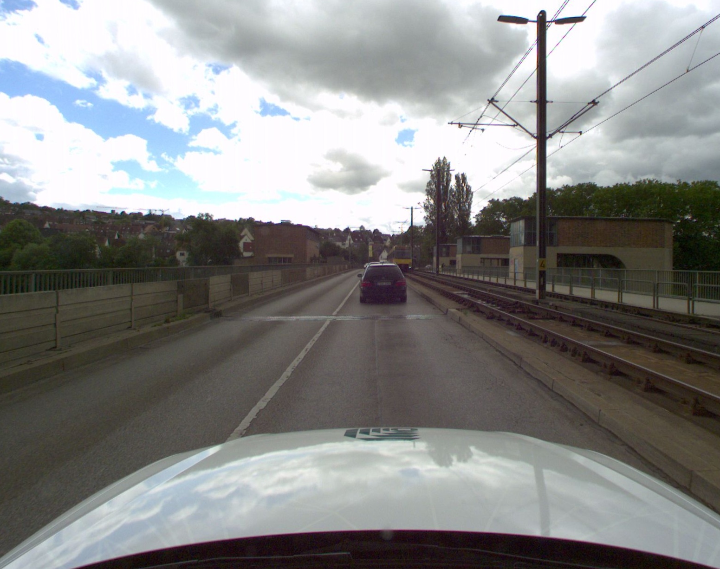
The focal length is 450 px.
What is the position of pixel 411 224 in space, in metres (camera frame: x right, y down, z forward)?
(7.75, -8.89, 66.52)

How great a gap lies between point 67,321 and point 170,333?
227cm

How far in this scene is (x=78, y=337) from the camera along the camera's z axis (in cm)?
770

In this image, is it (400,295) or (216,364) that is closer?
(216,364)

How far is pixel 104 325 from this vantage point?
843cm

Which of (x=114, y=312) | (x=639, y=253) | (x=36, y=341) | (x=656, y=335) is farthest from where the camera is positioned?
(x=639, y=253)

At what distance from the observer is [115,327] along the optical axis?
878 centimetres

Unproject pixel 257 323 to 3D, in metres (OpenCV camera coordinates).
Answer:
(-2.51, 0.92, 11.28)

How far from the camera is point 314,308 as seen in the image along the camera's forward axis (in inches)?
579

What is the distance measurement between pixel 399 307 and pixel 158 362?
8654 mm

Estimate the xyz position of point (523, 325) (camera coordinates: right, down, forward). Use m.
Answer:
(3.42, 0.82, 9.35)

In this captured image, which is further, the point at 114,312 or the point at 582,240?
the point at 582,240

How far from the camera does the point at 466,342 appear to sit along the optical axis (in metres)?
8.20

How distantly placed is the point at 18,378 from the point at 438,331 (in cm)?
705

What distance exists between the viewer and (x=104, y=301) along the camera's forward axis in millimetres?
8435

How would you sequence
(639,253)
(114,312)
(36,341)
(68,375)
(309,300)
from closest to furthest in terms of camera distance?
(68,375) → (36,341) → (114,312) → (309,300) → (639,253)

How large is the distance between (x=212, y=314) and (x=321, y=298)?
6.74 m

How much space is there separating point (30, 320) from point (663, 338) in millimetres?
10216

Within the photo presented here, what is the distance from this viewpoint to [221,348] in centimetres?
790

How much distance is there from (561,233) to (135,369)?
1440 inches

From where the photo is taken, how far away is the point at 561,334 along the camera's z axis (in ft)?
28.3

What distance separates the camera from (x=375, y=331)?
967cm

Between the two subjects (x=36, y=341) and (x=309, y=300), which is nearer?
(x=36, y=341)
